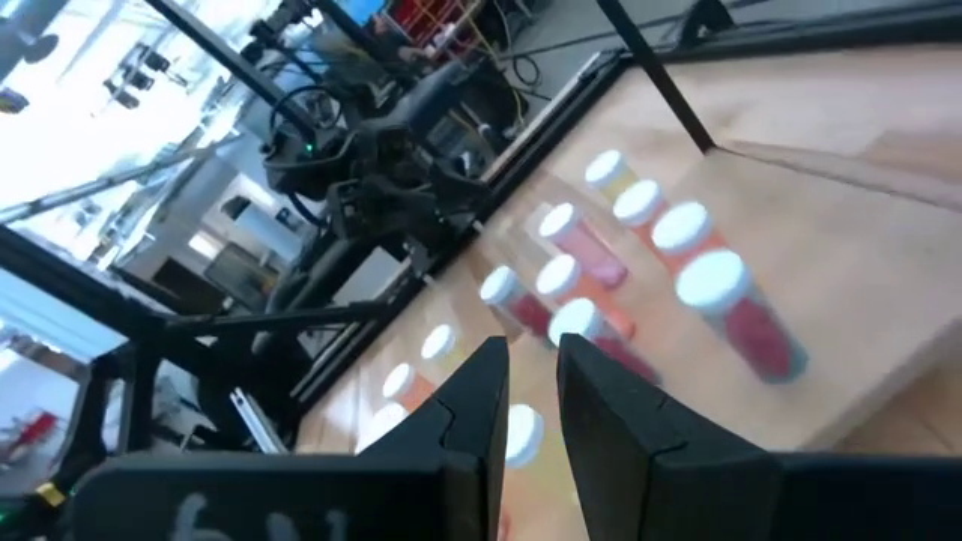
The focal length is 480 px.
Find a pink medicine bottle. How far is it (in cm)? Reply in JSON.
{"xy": [565, 232], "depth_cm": 29.7}
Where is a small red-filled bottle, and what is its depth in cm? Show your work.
Location: (505, 295)
Endpoints: (488, 276), (546, 334)
Apparent size = √((546 − 488)² + (334 − 276)²) = 82 px
Actual size ≈ 5.7 cm
Depth = focal length × actual size / apparent size = 480 × 5.7 / 82 = 33.4 cm
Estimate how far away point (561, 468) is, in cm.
26.5
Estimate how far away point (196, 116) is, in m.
3.951
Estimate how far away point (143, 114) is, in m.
3.815
